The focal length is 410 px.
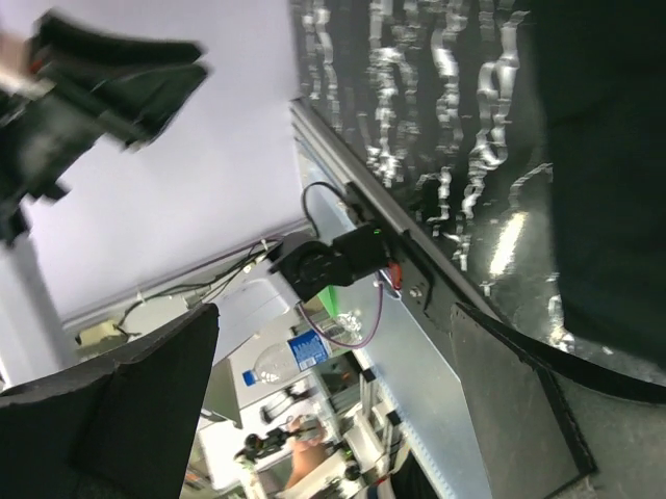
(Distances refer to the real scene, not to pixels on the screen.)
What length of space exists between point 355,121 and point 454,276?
0.220 metres

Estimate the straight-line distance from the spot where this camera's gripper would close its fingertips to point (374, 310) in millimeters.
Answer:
574

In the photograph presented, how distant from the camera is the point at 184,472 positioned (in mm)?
115

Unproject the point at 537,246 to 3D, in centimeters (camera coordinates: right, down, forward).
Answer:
(14.6, -0.5, 29.5)

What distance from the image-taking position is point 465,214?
361mm

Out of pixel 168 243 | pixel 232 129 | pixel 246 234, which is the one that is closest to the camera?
pixel 232 129

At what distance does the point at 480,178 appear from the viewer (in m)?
0.324

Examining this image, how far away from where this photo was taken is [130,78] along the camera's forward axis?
12.90 inches

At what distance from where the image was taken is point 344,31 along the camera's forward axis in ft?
1.402

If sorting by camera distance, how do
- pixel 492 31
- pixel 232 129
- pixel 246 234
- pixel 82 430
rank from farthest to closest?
pixel 246 234
pixel 232 129
pixel 492 31
pixel 82 430

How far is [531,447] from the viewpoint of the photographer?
87mm

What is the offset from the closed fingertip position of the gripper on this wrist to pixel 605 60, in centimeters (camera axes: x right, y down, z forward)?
(13.6, -11.6, 5.3)

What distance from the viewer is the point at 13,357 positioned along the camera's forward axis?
0.394 metres

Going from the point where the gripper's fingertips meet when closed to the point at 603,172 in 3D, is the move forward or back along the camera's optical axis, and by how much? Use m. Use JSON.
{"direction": "forward", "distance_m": 0.076}

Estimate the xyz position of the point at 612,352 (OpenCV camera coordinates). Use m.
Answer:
(0.184, 0.066, 0.269)

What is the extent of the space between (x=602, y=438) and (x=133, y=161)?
687mm

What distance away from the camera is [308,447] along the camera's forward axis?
3.499 feet

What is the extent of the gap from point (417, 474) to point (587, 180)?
1015 millimetres

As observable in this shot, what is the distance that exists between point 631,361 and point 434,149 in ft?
0.719

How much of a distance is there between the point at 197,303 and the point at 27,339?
1.580 ft

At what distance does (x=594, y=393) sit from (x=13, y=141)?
428 mm

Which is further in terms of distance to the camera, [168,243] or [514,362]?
[168,243]

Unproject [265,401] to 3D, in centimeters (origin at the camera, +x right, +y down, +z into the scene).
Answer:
(-52.9, 109.8, 301.6)

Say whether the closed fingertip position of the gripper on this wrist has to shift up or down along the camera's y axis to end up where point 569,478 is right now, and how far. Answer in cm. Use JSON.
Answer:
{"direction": "down", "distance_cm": 2.2}

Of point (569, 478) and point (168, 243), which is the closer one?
point (569, 478)

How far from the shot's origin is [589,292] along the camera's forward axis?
0.267 meters

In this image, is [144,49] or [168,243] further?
[168,243]
